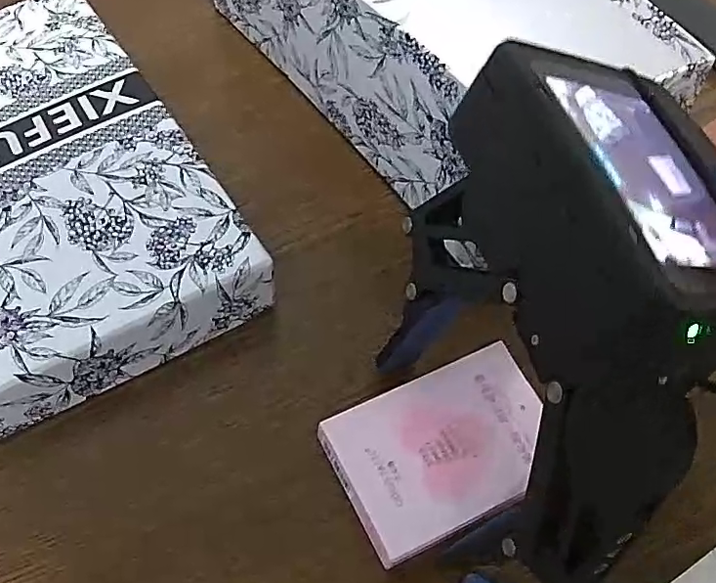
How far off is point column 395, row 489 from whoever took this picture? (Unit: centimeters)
Estimated at 29.0 centimeters.
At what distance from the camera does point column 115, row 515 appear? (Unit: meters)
About 0.289 meters from the camera.
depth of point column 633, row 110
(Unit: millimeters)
Close to 188 millimeters.
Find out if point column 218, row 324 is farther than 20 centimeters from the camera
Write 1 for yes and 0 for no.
1
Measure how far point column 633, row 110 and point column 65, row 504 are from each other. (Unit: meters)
0.267 meters or so.
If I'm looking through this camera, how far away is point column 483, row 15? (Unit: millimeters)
Close to 461 millimeters.
